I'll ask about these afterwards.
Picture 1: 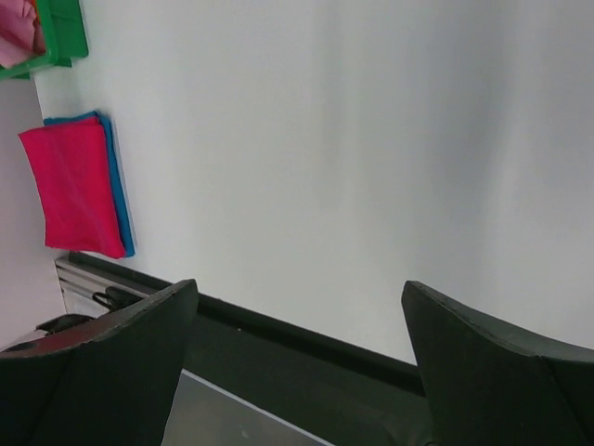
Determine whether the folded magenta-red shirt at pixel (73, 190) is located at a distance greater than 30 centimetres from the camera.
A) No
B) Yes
B)
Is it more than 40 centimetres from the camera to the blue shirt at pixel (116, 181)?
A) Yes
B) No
A)
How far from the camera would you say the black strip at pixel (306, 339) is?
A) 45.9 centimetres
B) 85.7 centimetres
A)
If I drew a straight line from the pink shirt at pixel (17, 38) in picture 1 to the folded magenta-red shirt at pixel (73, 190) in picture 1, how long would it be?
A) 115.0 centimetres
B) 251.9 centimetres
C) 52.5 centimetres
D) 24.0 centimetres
D)
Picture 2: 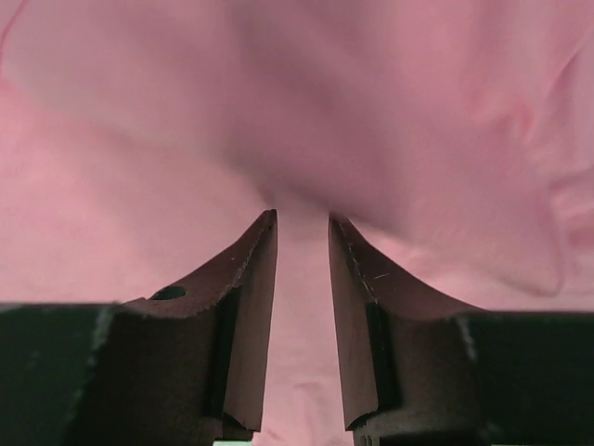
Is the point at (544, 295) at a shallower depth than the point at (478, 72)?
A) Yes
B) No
B)
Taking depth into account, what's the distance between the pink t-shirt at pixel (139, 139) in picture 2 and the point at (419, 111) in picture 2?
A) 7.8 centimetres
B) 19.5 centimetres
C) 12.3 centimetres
C)
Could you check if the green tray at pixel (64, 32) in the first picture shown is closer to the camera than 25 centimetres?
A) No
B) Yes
A)
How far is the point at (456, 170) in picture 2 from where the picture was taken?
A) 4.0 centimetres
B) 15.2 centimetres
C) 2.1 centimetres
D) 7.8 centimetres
B)
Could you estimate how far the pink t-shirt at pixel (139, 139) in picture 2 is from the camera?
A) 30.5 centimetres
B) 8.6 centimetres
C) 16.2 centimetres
C)
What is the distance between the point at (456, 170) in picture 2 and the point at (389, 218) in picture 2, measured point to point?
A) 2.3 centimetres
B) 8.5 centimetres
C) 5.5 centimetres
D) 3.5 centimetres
D)
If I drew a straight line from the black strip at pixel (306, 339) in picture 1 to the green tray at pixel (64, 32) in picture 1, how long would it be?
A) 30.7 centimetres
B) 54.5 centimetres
B)
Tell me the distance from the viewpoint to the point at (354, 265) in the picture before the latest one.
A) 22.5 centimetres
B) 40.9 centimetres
B)
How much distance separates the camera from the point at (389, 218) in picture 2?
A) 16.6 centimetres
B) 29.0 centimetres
A)
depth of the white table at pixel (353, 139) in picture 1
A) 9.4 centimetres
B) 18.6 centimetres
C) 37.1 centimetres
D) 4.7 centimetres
C)
